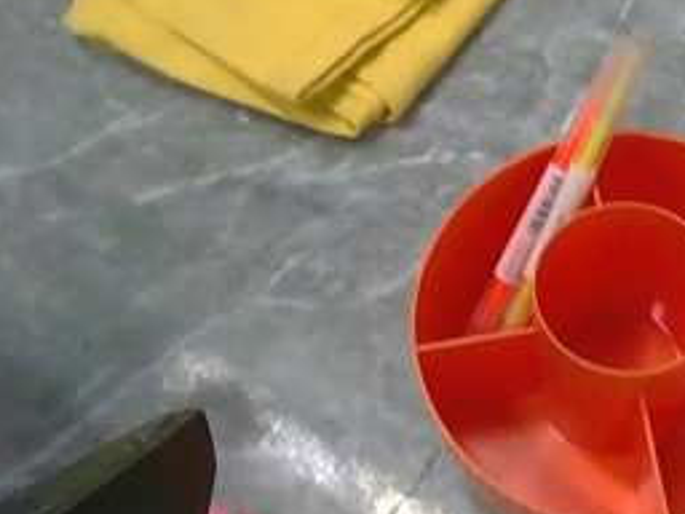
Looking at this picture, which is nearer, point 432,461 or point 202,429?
point 202,429

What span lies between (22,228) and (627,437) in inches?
12.25

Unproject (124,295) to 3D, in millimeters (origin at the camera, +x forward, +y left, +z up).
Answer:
(506, 99, -18)

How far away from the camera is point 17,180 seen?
54.7 cm

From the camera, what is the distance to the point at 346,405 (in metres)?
0.461

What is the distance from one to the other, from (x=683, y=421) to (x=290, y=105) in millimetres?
240

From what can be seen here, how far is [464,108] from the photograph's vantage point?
1.693ft

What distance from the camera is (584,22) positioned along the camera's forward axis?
52.5 cm

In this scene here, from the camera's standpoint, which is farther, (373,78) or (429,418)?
(373,78)

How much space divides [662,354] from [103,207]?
0.279m

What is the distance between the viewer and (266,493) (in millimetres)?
451

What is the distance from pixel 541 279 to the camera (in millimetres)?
347

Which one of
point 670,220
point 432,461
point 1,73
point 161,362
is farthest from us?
point 1,73

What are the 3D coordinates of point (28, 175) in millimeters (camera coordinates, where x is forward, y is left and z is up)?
(546, 152, 39)

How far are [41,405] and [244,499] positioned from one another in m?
0.105

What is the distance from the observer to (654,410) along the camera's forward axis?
0.350 meters

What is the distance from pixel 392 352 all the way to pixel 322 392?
3.5 centimetres

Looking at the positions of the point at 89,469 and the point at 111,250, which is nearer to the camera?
the point at 89,469

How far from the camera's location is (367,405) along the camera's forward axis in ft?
1.506

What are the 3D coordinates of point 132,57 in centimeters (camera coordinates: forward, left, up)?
(54.7, 10.2, 9.8)

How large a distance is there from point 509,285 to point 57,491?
0.973 ft

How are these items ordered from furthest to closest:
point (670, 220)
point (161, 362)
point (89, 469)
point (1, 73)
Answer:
1. point (1, 73)
2. point (161, 362)
3. point (670, 220)
4. point (89, 469)

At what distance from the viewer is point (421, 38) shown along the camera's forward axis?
0.522m
